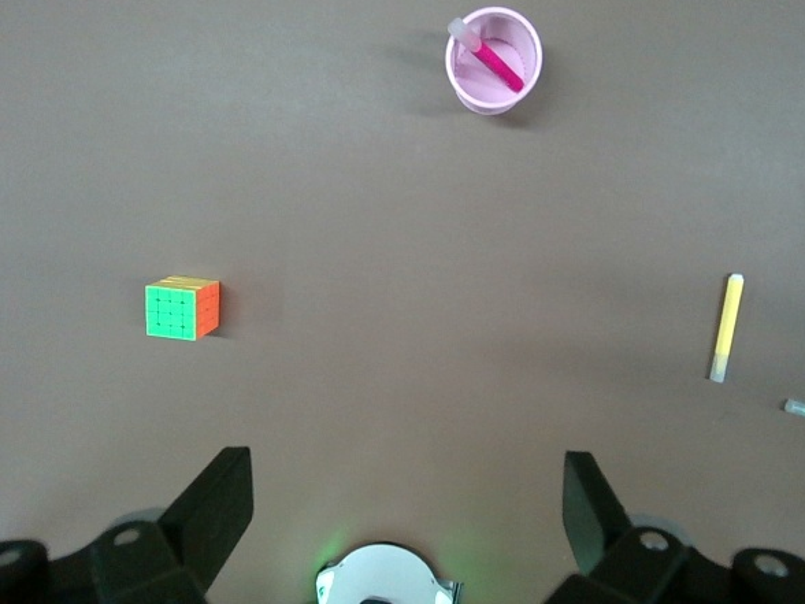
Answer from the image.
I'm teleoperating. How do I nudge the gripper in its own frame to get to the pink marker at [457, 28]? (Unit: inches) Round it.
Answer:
1 right, 10 up, 13 forward
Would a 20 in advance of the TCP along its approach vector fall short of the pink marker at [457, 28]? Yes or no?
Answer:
no
